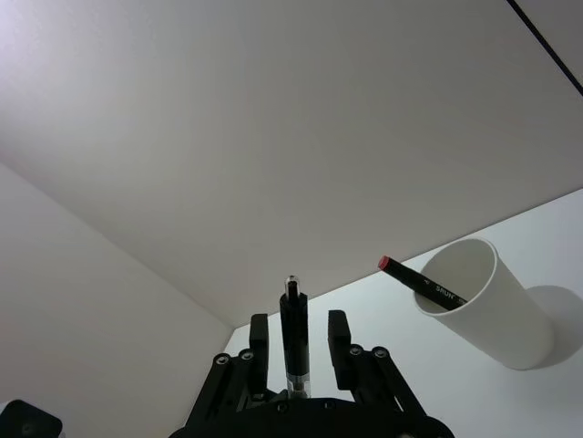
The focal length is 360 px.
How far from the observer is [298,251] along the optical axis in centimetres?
70.8

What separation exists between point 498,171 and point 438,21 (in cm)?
20.0

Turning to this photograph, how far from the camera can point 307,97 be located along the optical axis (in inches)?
18.69

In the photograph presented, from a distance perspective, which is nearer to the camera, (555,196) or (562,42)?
(562,42)

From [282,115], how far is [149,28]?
21.5cm

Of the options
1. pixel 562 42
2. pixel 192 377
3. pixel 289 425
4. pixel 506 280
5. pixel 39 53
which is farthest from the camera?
pixel 192 377

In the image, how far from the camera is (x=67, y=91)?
62.7 centimetres

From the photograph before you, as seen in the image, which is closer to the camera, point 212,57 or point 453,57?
point 453,57

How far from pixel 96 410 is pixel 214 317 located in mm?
354

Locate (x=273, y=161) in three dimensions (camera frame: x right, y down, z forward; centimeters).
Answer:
(-2.5, -9.2, 57.2)

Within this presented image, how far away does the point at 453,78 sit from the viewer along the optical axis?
0.394 metres

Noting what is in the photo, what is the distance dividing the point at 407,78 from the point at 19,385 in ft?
2.976

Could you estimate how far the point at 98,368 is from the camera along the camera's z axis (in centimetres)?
82.0

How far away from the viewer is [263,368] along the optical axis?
0.149m

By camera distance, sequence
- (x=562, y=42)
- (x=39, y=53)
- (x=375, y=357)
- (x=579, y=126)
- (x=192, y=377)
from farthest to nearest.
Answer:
(x=192, y=377), (x=39, y=53), (x=579, y=126), (x=562, y=42), (x=375, y=357)

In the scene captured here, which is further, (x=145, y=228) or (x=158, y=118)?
(x=145, y=228)

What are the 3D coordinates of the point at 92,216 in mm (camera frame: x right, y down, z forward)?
(-505, -7, 913)

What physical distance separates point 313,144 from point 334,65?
0.122 m

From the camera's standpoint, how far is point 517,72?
1.207ft

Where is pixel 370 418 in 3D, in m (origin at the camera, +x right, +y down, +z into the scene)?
(0.023, 0.057, 0.102)

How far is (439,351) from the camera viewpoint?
1.443ft

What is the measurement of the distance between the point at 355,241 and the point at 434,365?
249 millimetres

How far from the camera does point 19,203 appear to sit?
0.848m
